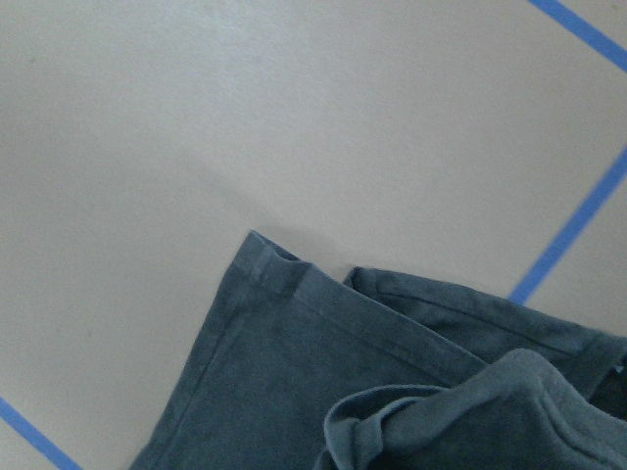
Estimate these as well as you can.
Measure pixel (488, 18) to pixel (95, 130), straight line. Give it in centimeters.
25 centimeters.
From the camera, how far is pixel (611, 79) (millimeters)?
256 millimeters.
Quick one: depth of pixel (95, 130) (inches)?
11 inches.
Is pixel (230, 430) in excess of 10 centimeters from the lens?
Yes.
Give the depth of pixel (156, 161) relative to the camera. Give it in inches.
11 inches.
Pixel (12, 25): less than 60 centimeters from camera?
Yes.
